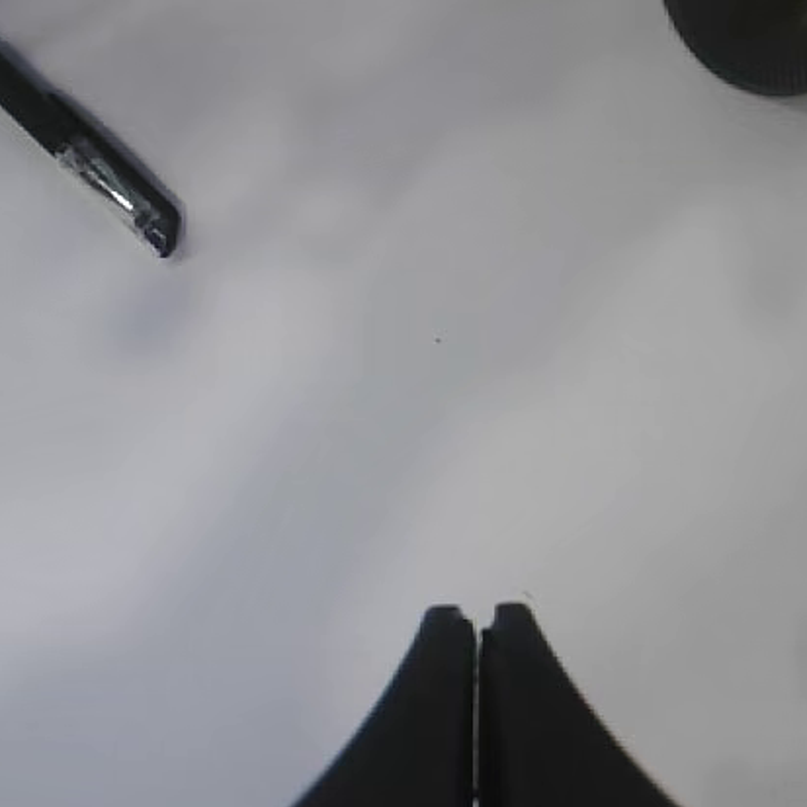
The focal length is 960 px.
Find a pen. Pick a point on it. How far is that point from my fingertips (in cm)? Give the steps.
Where the fingertips would meet: at (473, 633), depth ≈ 12.1 cm
Pen: at (69, 155), depth ≈ 26.3 cm
Forward = object depth - fingertip depth = 26.3 - 12.1 = 14.2 cm
Right of the fingertips ≈ -11.2 cm
Down from the fingertips ≈ -10.1 cm
Total distance = √(forward² + right² + down²) = √(14.2² + (-11.2)² + (-10.1)²) = 20.7 cm
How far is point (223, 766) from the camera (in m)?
0.290
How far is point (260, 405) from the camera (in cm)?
28.3
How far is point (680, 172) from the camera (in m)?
0.296
